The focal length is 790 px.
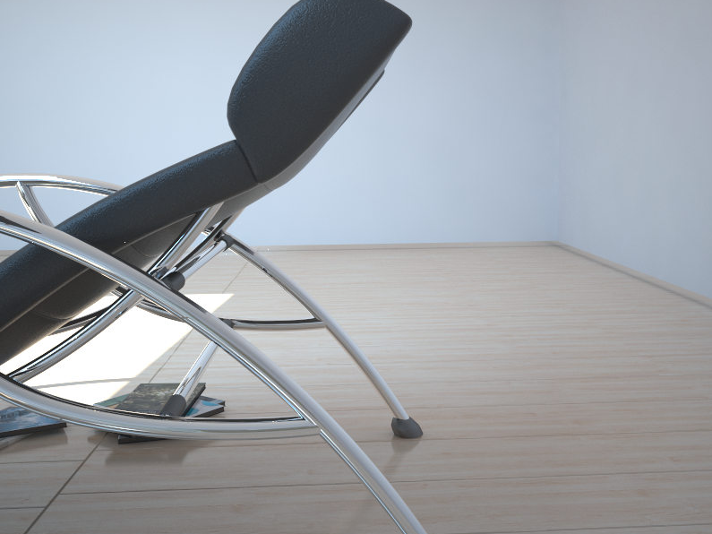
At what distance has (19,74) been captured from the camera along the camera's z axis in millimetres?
5834

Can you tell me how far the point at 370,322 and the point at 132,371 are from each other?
3.55ft

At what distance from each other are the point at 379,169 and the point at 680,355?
3544 millimetres

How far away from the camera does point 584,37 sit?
5307 mm

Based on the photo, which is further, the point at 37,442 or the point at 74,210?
the point at 74,210

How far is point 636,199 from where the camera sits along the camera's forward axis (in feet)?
14.6

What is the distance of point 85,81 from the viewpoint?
5.85 meters

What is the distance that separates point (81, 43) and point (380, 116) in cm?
223

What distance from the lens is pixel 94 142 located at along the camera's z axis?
233 inches

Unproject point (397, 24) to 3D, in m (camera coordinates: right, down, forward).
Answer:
(0.06, -0.36, 1.16)

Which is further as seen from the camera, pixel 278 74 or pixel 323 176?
pixel 323 176

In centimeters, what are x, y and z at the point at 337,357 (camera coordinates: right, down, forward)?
(-7, 32, 282)

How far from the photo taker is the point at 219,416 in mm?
2200

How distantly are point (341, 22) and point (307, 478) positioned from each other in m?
1.03

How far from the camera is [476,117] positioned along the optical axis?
5.96 metres

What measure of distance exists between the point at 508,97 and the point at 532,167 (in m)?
0.57

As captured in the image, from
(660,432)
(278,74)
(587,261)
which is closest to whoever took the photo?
(278,74)

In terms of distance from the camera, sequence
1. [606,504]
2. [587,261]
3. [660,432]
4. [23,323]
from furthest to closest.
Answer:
[587,261]
[660,432]
[606,504]
[23,323]

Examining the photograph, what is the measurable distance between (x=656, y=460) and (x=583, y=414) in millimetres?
345

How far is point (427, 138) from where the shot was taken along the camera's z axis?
5.97m

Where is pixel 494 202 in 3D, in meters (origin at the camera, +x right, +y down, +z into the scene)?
(1.07, -0.49, 6.05)

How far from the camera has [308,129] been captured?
118 centimetres

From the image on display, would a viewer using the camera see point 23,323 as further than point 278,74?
Yes
